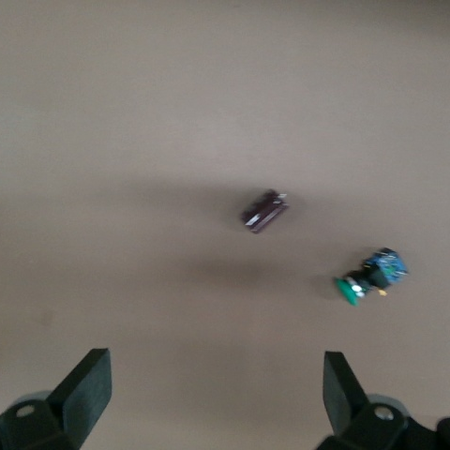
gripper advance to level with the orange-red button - not in view
gripper advance to level with the purple component - 264 mm
